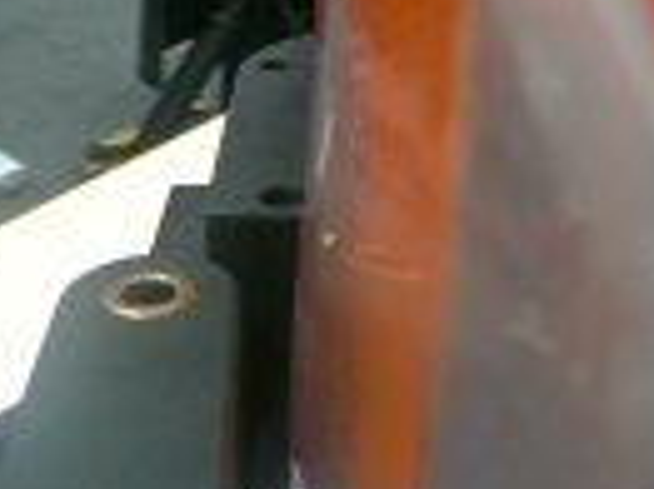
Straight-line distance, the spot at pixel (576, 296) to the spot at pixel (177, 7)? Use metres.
1.581
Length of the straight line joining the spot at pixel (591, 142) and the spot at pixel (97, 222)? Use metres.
0.472
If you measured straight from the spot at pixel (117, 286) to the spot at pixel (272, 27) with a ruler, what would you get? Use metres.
1.502
